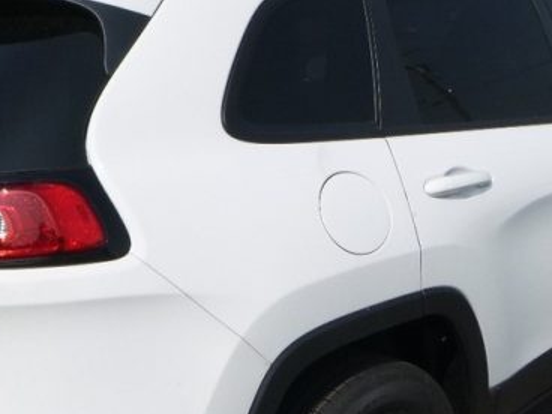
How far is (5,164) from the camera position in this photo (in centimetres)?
204

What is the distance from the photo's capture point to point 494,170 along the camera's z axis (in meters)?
2.97

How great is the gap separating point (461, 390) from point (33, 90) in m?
1.56

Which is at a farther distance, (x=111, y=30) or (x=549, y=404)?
(x=549, y=404)

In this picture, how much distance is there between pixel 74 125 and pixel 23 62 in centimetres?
24

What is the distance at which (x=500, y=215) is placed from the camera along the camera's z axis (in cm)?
295

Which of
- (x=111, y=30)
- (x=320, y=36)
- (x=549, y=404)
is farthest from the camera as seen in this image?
(x=549, y=404)

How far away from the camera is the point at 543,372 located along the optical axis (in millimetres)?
3279

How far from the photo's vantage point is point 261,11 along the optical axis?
2.52 meters

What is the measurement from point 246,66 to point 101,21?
0.38 m

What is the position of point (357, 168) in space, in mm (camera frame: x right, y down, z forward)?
(205, -95, 2536)

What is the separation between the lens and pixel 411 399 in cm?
265

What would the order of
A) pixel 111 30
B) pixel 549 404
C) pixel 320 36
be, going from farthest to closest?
pixel 549 404 > pixel 320 36 > pixel 111 30

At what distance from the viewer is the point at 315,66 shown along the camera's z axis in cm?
262

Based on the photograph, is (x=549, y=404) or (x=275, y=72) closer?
(x=275, y=72)

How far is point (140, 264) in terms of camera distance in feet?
6.70

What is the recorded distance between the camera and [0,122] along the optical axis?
2114 millimetres

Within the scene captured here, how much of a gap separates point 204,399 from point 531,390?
1501 millimetres

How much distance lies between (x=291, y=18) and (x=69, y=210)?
0.91 m

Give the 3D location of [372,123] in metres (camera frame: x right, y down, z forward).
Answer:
(0.26, -0.22, 2.69)

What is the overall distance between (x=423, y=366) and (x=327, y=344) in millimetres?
682

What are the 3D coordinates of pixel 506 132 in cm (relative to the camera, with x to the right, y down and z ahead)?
(71, -23, 312)
